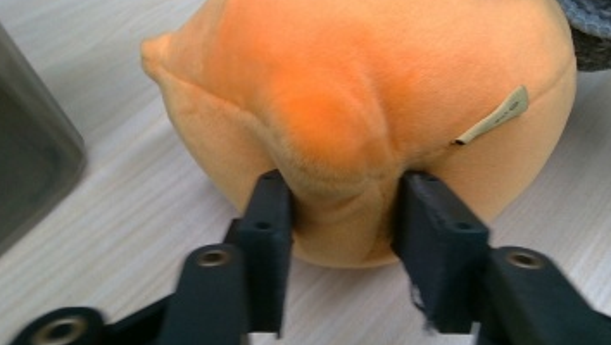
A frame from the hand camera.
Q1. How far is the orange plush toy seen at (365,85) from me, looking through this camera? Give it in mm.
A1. 85

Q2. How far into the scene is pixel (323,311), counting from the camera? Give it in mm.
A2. 148

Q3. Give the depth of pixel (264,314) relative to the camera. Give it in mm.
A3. 77

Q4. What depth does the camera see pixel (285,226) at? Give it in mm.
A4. 79

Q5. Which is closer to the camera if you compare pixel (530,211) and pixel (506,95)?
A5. pixel (506,95)

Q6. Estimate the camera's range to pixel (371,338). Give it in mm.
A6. 141

